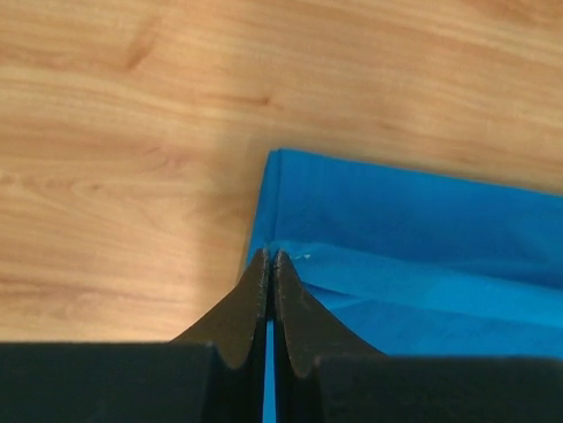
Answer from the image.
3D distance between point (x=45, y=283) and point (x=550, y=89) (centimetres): 25.8
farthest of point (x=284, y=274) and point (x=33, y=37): point (x=33, y=37)
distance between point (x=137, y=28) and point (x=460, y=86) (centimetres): 15.2
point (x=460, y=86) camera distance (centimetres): 21.5
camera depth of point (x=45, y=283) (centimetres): 20.1
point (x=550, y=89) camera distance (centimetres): 22.0
